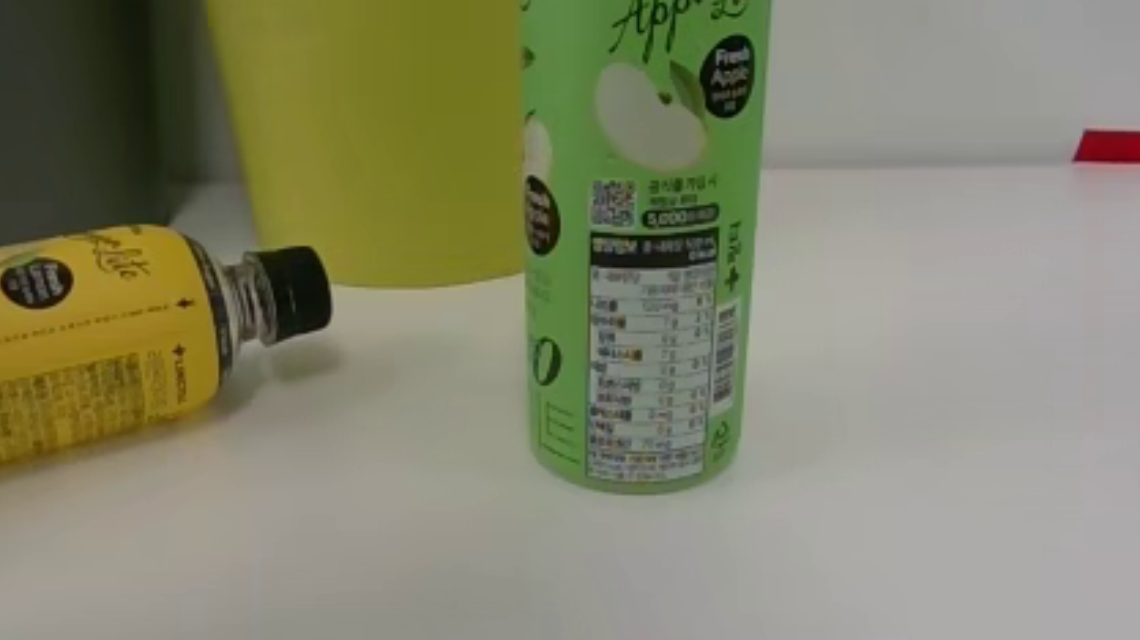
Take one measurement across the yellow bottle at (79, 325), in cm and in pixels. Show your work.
Physical size ≈ 6.4 cm
Edges: (61, 235), (104, 441)
Apparent size = √((104 - 61)² + (441 - 235)²) = 210 px
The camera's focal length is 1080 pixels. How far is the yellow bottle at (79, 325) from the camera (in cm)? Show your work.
Distance = focal length × physical size / apparent size = 1080 × 6.4 / 210 = 32.9 cm
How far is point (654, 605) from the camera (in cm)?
26.2
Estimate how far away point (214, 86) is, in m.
0.58
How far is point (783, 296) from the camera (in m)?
0.44
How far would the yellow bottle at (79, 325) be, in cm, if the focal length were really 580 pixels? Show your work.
Distance = focal length × physical size / apparent size = 580 × 6.4 / 210 = 17.7 cm
